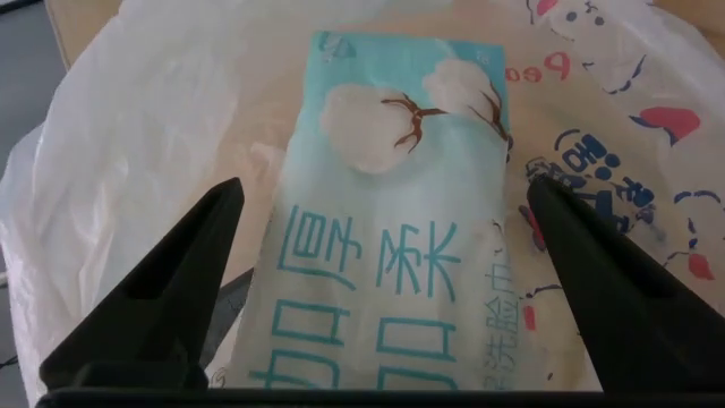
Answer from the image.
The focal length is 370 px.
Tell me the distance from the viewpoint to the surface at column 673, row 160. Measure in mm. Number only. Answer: 188
